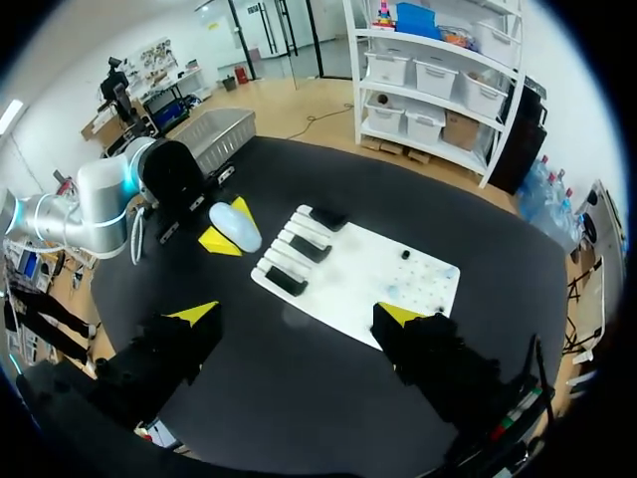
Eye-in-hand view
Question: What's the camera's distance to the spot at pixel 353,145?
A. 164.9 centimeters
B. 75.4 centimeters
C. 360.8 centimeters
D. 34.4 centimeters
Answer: A.

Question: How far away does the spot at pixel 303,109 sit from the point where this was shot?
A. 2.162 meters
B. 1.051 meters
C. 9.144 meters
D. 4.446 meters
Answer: A.

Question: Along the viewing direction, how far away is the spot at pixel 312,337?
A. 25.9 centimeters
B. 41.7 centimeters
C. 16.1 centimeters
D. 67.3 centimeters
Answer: A.

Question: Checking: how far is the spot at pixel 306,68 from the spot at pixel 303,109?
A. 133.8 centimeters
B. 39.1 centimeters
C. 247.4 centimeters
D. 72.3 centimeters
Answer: A.

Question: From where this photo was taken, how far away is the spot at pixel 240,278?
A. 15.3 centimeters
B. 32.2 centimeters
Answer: B.

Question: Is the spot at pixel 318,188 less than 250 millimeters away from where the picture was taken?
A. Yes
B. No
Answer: B.

